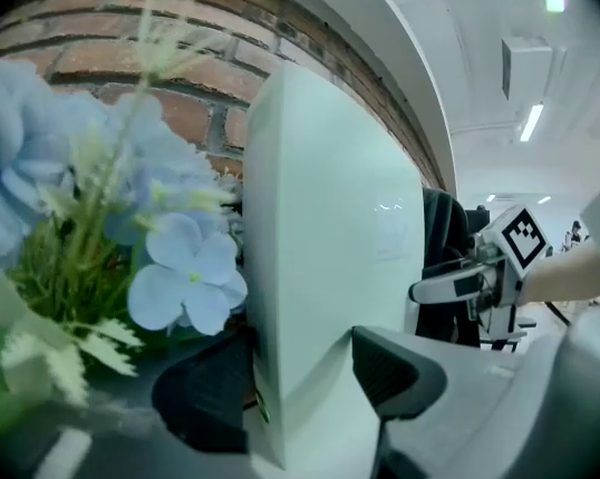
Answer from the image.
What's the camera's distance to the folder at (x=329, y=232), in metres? 0.079 metres.
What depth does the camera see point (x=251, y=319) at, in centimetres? 8.5 centimetres.
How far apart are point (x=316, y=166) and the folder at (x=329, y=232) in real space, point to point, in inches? 1.2 inches.
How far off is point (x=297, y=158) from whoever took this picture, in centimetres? 6.9 centimetres.
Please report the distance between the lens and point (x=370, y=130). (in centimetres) 10.3 centimetres.
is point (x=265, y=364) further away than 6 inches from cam No.
